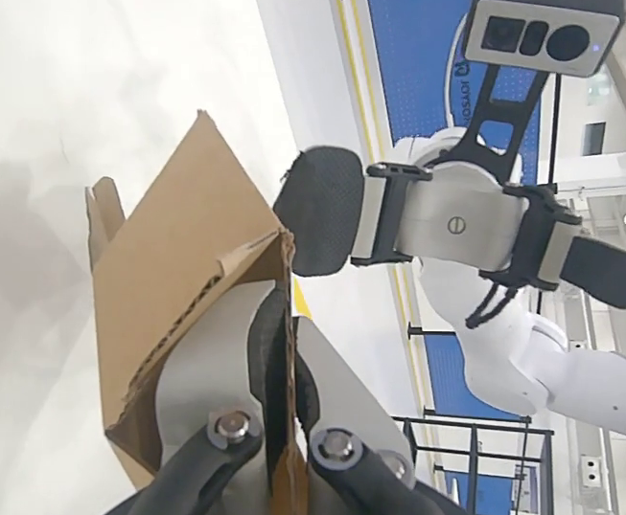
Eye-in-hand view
Comparing how far the point at [55, 37] and the point at [128, 2] are from the camera, the nearer is the point at [55, 37].
The range from the camera to the point at [73, 224] is 0.285 m.
The distance from the camera to the point at [590, 498] is 4.534 m.
Along the camera's viewing axis, the point at [422, 374] is 4.590 m out.
The point at [237, 334] sits 0.098 m from the camera.
Looking through the camera, the point at [434, 56] is about 2.893 m away.
In the real scene, the point at [422, 374] and the point at [237, 334] are separated by 4.776 m, point to point.
A string stretched from the point at [55, 37] to the point at [434, 56] would measure 2.942 m.
